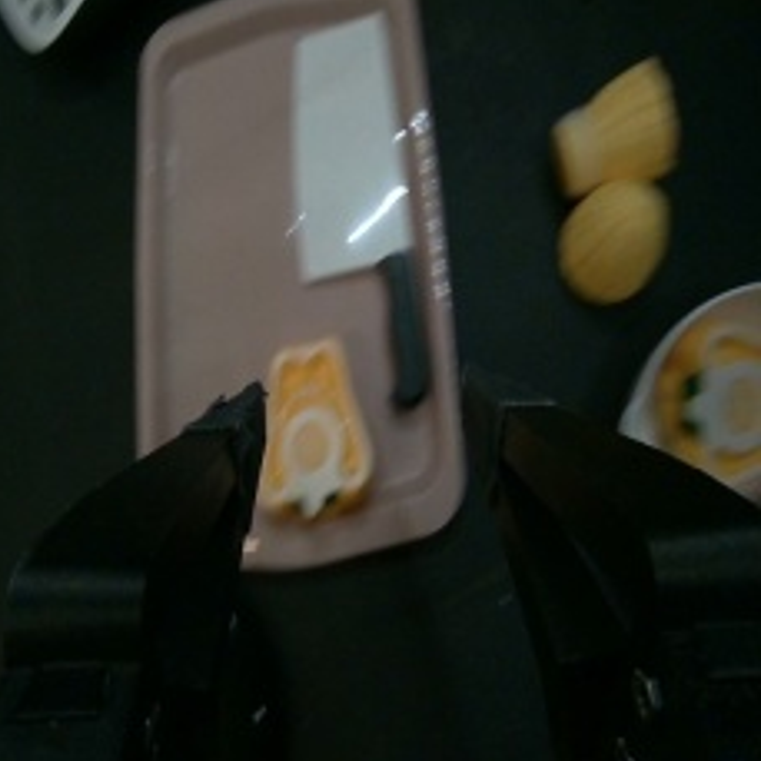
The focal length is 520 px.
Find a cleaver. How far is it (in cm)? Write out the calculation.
Location: (353, 167)
Edge pixels: (301, 219), (407, 209)
Span in the image = √((407 − 301)² + (219 − 209)²) = 106 px
Real span ≈ 5.5 cm
Distance from the camera = focal length × real span / span in the image = 520 × 5.5 / 106 = 27.0 cm
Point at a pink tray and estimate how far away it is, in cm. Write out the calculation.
Location: (211, 214)
Edge pixels: (136, 285), (447, 257)
Span in the image = √((447 − 136)² + (285 − 257)²) = 312 px
Real span ≈ 16.1 cm
Distance from the camera = focal length × real span / span in the image = 520 × 16.1 / 312 = 26.8 cm
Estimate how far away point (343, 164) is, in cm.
27.5
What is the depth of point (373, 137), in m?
0.28
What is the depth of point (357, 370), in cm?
24.9
